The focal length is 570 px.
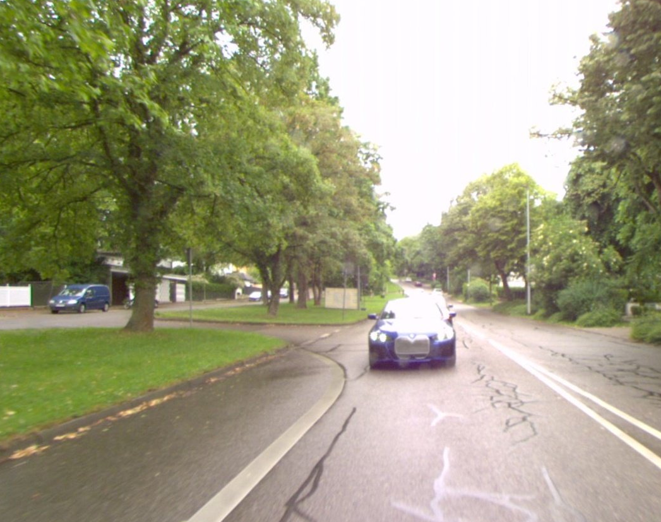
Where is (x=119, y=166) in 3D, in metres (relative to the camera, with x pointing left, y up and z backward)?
(5.47, 2.50, -17.01)

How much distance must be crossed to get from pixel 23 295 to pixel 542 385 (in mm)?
38608

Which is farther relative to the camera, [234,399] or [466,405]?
[234,399]

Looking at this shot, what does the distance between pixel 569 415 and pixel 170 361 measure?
9414 millimetres

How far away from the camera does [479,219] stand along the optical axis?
4138 centimetres

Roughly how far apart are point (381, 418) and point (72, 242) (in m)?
16.0

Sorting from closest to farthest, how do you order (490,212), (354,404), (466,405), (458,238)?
(466,405)
(354,404)
(490,212)
(458,238)

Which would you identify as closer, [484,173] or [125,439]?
[125,439]

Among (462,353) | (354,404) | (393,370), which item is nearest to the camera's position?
(354,404)

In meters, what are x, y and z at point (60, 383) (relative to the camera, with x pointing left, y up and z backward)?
(4.46, -2.13, -10.63)

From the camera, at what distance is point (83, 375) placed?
451 inches

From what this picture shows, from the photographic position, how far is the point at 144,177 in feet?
57.5

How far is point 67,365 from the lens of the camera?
40.6 feet

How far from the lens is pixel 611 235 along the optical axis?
3446cm

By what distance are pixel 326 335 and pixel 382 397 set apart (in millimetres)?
14374

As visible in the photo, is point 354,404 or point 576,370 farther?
point 576,370

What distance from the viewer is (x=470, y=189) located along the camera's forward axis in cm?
4928

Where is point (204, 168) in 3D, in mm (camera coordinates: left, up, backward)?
(3128, 2426, -16248)

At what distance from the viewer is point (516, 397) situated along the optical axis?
8.47 meters

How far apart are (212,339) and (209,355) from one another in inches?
151

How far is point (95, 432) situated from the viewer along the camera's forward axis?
26.5 ft

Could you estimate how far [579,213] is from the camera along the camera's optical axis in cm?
3477

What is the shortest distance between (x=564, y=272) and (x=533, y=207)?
15.5 m
